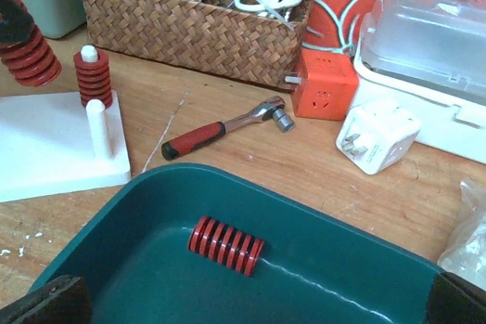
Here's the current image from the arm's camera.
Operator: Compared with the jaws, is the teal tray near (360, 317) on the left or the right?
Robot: right
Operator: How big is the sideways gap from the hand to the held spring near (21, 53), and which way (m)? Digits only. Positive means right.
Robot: -0.141
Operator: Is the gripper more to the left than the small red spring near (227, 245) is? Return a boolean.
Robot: False
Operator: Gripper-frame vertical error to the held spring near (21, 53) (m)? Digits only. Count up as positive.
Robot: 0.038
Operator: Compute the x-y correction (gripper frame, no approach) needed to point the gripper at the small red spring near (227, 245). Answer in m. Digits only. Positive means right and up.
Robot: (-0.023, -0.095)
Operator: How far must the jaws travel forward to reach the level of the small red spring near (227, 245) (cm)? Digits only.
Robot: 13.5
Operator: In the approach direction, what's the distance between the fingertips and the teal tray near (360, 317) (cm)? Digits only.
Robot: 11.7
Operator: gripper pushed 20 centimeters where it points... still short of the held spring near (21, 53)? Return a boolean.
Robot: False
